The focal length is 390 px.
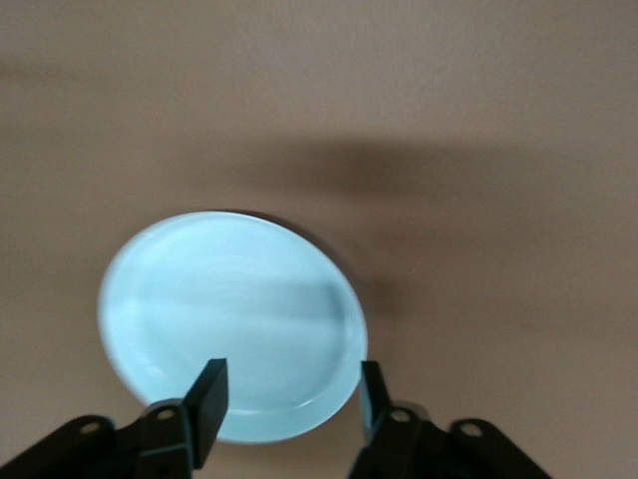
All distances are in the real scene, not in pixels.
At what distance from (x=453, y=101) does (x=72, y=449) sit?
0.226 meters

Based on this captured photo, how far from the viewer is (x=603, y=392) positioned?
10.76 inches

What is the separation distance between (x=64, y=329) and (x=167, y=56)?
0.225 metres

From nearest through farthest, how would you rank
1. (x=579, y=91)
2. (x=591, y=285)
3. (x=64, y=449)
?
1. (x=64, y=449)
2. (x=579, y=91)
3. (x=591, y=285)

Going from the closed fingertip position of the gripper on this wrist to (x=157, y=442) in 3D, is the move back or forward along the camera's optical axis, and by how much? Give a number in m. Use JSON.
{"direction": "back", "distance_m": 0.062}

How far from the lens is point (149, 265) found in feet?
0.888

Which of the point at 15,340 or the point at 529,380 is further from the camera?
the point at 15,340

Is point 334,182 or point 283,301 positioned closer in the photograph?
point 334,182

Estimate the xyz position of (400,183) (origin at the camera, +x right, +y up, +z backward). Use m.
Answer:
(0.048, 0.036, -0.237)

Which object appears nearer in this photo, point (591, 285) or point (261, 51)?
point (261, 51)

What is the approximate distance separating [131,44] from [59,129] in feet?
0.246

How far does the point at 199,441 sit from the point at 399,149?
0.596 ft

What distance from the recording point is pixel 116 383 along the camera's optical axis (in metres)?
0.316

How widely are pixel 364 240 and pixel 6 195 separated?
9.83 inches

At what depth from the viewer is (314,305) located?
270 millimetres

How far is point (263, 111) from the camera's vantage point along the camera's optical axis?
0.755 feet

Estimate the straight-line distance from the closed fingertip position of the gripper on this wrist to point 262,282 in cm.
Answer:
11.3

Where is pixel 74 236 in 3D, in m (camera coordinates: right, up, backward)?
(-0.176, 0.004, -0.272)

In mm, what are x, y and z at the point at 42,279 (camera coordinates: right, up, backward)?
(-210, -29, -288)

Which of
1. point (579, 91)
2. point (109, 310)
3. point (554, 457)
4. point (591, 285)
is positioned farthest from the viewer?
point (554, 457)

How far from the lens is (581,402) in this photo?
0.278 m

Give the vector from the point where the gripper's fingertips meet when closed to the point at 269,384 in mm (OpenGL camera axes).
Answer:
(-29, -51, -133)

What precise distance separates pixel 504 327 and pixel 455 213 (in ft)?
0.299

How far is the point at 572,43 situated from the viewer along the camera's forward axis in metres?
0.202

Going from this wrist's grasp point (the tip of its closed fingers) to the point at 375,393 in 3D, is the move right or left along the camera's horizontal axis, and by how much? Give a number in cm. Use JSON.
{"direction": "right", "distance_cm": 2.9}

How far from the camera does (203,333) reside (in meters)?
0.288

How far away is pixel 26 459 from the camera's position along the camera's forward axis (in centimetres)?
9.6
